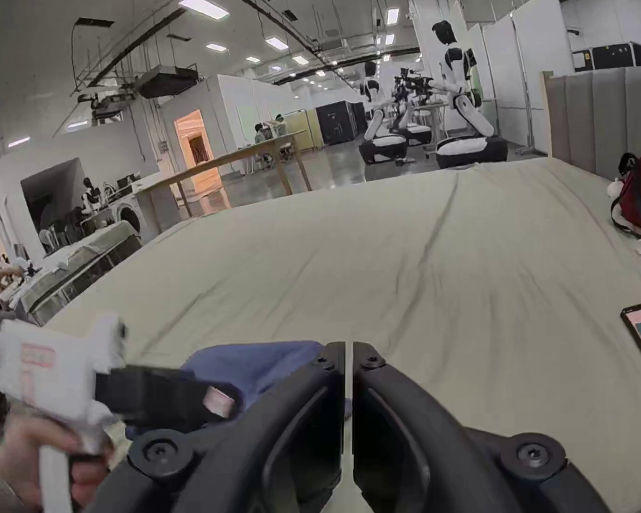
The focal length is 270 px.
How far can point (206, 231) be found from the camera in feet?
3.560

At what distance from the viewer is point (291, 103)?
7402mm

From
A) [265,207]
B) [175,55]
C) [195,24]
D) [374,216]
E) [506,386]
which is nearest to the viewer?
[506,386]

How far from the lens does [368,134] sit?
3.601 meters

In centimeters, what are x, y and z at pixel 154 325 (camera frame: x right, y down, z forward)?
(-36.6, 15.5, 50.4)

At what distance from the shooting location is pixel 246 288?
0.545 m

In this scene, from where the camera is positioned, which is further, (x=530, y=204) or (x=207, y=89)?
(x=207, y=89)

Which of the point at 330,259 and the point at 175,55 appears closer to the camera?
the point at 330,259

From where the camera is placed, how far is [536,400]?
176mm

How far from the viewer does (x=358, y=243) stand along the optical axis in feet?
1.930

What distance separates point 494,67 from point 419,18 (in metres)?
2.644

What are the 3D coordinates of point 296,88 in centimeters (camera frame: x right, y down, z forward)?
(-86.5, -513.9, 709.3)

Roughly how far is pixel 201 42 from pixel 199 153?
3.750 m

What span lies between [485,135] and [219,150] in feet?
22.390

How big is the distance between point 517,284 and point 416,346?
0.610 feet

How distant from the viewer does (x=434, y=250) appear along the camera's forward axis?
471 millimetres

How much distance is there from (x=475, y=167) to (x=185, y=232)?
1.333 m

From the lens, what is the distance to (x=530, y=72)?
178.4 cm

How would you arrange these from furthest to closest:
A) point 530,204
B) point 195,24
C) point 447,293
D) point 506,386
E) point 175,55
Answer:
1. point 175,55
2. point 195,24
3. point 530,204
4. point 447,293
5. point 506,386

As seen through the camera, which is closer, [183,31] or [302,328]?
[302,328]

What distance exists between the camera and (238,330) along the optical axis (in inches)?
16.75

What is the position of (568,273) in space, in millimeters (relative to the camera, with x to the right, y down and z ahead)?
(376, 36, 285)

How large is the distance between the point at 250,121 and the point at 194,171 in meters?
6.063
